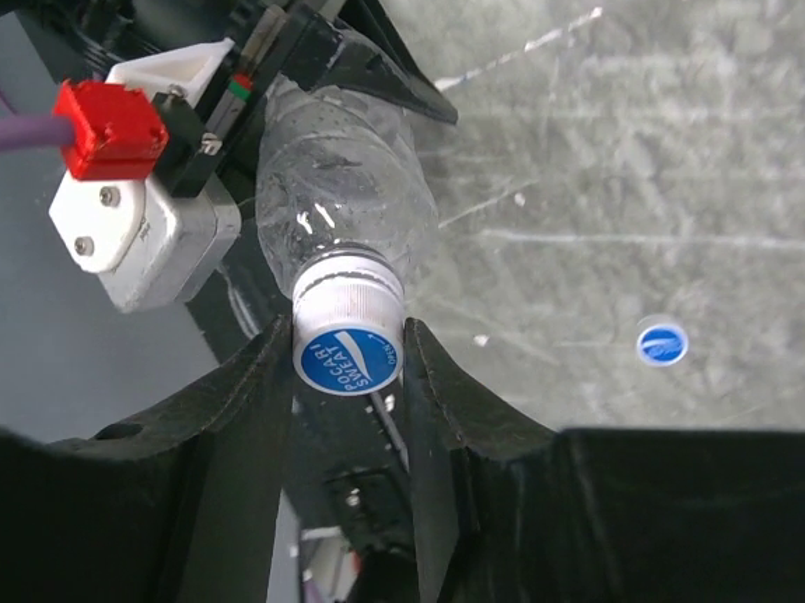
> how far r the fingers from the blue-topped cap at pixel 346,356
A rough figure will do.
1 cm
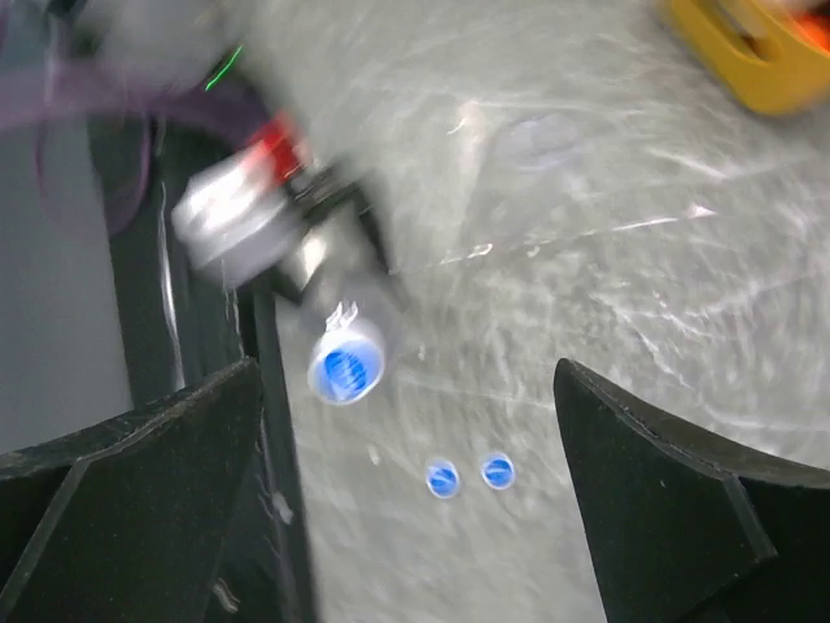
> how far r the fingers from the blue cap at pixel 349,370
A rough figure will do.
8 cm
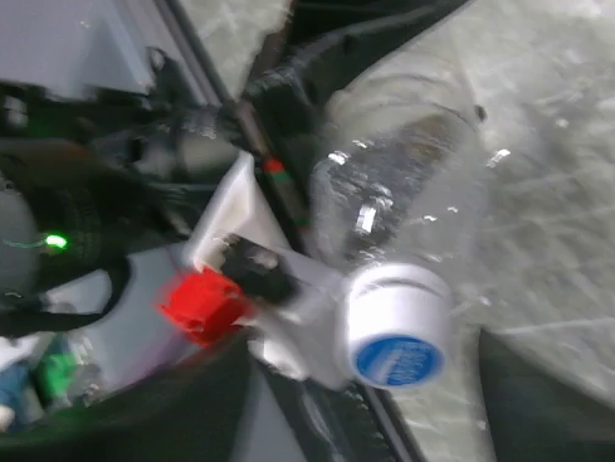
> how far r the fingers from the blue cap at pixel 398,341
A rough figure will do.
3 cm
